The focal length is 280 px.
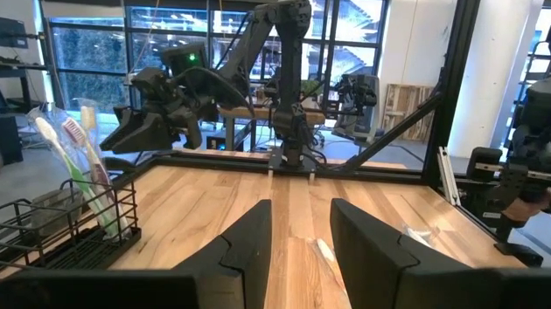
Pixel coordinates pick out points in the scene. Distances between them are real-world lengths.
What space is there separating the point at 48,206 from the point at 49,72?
471.2 centimetres

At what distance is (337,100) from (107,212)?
211.2cm

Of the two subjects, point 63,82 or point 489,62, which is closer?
point 489,62

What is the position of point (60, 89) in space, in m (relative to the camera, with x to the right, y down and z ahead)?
(-3.088, -0.936, 4.070)

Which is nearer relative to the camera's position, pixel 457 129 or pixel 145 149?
pixel 145 149

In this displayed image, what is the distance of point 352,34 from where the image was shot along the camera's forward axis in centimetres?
412.1

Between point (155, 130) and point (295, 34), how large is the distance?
1.259ft

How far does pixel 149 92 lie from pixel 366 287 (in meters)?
0.441

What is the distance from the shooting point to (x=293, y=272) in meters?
0.377

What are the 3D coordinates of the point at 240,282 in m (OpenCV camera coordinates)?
(-0.007, 0.024, 0.053)

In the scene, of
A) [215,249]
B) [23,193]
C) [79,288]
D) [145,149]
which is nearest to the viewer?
[79,288]

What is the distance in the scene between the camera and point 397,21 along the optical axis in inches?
159.69

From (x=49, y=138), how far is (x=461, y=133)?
4134 millimetres

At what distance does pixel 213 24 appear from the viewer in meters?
4.006

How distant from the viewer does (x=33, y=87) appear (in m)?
3.638

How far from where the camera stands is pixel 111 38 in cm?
405.1

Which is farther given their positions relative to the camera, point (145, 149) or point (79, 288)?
point (145, 149)

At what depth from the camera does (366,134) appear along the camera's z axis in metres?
2.813

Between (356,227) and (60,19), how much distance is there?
17.380ft

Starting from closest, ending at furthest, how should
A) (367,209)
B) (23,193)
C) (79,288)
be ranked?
(79,288)
(367,209)
(23,193)

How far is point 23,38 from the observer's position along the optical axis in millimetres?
3262

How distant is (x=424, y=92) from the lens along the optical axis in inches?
167.43

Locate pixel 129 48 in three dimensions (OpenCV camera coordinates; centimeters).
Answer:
(-211.7, -153.5, 409.9)
